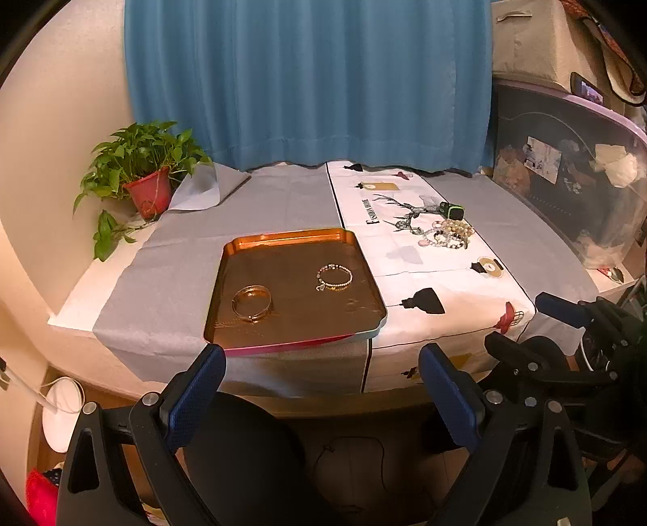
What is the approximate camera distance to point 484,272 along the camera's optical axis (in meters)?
0.403

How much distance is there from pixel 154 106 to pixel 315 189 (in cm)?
67.8

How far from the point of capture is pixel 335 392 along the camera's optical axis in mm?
426

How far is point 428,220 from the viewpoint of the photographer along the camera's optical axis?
1.786ft

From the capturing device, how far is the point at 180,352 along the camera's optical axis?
0.328 m

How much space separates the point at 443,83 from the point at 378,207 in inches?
19.59

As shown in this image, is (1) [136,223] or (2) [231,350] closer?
(2) [231,350]

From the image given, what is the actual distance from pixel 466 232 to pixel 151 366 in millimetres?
723

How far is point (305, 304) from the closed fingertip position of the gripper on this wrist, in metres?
0.240

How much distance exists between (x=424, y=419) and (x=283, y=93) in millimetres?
1149

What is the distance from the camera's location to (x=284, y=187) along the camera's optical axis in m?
0.702

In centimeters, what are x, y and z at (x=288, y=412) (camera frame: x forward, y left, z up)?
(63.5, 9.5, -39.6)

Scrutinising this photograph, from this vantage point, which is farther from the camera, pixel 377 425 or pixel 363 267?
pixel 377 425

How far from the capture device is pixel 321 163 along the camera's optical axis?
796 mm

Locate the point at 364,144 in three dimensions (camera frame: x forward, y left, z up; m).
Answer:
(0.734, -0.141, 0.428)

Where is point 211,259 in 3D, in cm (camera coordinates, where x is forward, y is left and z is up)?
(45.7, 21.8, 2.9)

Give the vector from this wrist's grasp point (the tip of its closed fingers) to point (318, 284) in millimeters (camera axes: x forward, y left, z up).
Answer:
(267, 5, 19)

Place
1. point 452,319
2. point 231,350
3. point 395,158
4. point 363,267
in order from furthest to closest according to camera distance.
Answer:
point 395,158, point 363,267, point 452,319, point 231,350

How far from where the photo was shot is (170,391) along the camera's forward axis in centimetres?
7.1

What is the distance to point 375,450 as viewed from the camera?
23.60 inches

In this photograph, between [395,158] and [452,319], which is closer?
[452,319]

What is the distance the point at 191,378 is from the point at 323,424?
2.401 ft

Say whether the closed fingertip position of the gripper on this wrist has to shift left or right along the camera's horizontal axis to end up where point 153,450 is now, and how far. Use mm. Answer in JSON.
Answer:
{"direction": "left", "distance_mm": 46}

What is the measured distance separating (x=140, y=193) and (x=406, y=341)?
741mm

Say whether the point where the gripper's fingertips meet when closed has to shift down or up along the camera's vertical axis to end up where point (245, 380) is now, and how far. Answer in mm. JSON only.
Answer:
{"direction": "down", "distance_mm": 145}

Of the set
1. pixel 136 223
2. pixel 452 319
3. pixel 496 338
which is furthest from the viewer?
pixel 136 223

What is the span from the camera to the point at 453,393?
0.239ft
